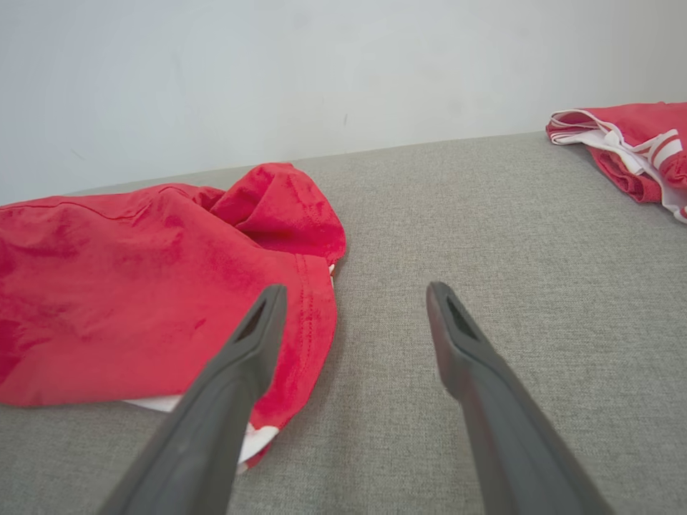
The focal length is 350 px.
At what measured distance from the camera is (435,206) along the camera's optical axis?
28.1 cm

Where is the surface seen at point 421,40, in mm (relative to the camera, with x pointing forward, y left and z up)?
(533, -116, 321)

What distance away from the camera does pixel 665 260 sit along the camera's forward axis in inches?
7.44

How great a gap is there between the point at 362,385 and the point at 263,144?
58.8cm

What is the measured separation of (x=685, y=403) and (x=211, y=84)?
0.717 meters

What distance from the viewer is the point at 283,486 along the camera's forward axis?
14.1 cm

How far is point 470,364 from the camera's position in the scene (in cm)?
7.7

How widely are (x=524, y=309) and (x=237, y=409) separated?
162 millimetres

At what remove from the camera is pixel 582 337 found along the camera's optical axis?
0.161 metres

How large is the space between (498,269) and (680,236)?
0.117 meters

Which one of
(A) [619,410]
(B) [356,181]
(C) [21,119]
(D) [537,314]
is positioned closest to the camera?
(A) [619,410]

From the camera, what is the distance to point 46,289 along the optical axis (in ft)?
0.821

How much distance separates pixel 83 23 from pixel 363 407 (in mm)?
789

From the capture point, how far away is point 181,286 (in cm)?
23.0

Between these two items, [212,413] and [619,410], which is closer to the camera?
[212,413]

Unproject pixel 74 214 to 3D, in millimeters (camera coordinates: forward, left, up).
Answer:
(269, 197, 31)

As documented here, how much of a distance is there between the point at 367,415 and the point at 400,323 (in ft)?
0.183

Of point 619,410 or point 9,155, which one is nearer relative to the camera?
point 619,410

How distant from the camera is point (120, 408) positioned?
19.2 centimetres

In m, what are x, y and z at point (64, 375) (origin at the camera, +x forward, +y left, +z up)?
(0.207, 0.164, -0.069)

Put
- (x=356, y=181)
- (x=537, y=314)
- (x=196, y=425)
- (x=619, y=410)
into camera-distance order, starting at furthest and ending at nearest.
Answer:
(x=356, y=181)
(x=537, y=314)
(x=619, y=410)
(x=196, y=425)

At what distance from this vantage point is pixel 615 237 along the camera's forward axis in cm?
21.1

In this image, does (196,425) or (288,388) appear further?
(288,388)
